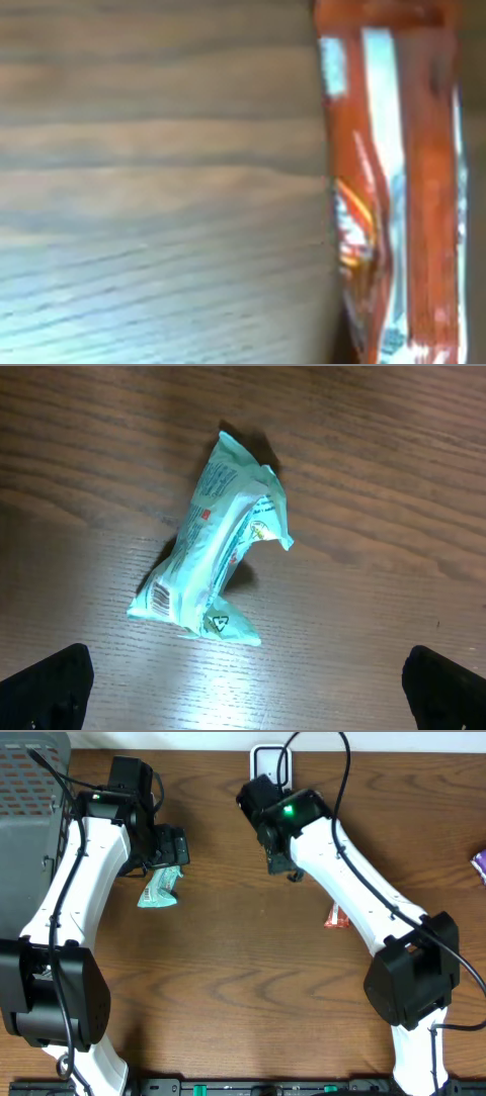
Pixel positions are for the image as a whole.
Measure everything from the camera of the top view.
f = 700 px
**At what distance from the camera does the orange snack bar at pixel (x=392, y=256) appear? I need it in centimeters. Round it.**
22 centimeters

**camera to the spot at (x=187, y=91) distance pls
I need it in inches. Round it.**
9 inches

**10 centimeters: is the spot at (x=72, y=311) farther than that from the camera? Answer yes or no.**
Yes

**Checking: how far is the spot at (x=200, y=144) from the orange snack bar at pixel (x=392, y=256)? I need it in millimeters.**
73 millimeters

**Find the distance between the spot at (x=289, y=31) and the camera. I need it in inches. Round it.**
9 inches

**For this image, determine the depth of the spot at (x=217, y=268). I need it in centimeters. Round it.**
24 centimeters

